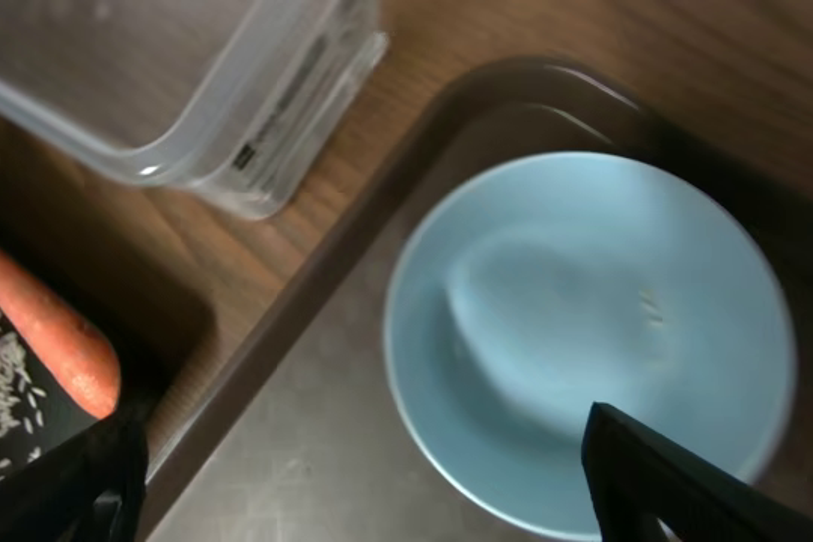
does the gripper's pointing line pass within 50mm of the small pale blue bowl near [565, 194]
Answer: no
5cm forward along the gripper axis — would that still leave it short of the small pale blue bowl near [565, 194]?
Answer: yes
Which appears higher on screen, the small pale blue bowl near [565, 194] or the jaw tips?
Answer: the small pale blue bowl near [565, 194]
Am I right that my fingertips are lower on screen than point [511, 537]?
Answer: no
